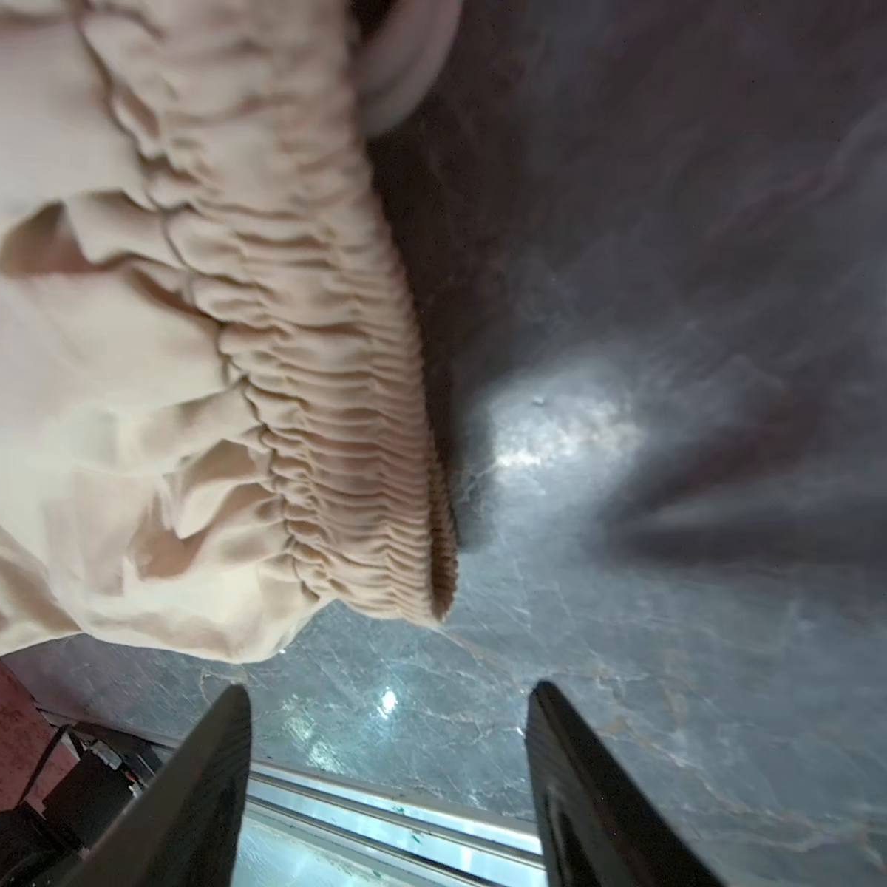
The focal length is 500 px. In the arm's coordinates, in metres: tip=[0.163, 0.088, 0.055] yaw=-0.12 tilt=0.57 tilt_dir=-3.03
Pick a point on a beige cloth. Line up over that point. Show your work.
Beige cloth: pixel (181, 293)
Where the gripper would land: (440, 606)
Gap right in the picture ≈ -0.051 m
Gap up in the picture ≈ 0.063 m
Picture right, in the arm's axes = (cos(yaw), sin(yaw)) = (cos(-0.12), sin(-0.12)) = (0.993, -0.120)
Picture up, in the arm's axes = (-sin(yaw), cos(yaw)) = (0.120, 0.993)
Move = gap right * picture right + gap up * picture up = -0.051 * (0.993, -0.120) + 0.063 * (0.120, 0.993) = (-0.043, 0.069) m
New position = tip + move = (0.163, 0.088) + (-0.043, 0.069) = (0.120, 0.157) m
Distance to move = sqrt((-0.043)^2 + 0.069^2) = 0.081 m
Lined up to begin with (within 0.02 m)? 0.081 >= 0.02, so no
